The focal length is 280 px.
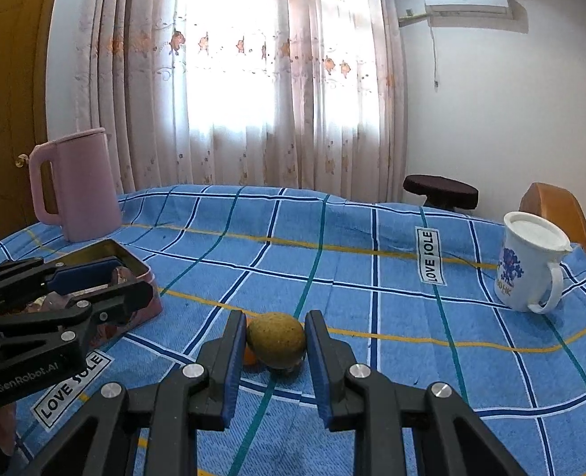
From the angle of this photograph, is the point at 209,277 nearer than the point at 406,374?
No

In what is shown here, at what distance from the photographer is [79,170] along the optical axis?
38.6 cm

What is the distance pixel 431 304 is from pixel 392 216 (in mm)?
150

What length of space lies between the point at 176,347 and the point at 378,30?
2.42m

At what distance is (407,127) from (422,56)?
0.72m

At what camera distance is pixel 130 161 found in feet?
3.19

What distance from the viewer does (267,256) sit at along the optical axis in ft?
1.21

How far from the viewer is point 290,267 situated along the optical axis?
340 mm

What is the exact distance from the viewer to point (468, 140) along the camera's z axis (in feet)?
6.13

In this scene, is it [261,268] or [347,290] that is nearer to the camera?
[347,290]

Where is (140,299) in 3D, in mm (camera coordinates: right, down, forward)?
(-89, 35, 139)

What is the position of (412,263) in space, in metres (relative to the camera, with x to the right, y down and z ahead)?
(0.159, 0.033, 0.340)

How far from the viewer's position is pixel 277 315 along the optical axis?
0.382 feet

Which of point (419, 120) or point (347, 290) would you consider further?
point (419, 120)

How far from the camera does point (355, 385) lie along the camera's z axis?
0.237 feet

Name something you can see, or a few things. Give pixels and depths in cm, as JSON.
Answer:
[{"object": "yellow-green fruit", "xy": [277, 340], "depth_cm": 10.8}, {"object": "blue checked tablecloth", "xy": [404, 320], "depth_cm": 24.5}]

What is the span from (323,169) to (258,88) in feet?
2.20

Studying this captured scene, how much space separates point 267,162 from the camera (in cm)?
145.4
